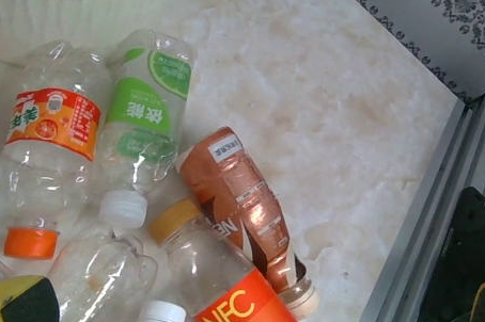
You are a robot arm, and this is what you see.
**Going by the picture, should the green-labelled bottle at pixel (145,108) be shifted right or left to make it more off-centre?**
left

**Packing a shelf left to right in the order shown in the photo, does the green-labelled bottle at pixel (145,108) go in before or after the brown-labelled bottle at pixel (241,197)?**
before

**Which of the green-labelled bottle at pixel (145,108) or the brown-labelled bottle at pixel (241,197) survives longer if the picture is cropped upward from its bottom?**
the green-labelled bottle

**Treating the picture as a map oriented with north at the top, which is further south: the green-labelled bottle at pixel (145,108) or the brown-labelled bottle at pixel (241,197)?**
the brown-labelled bottle

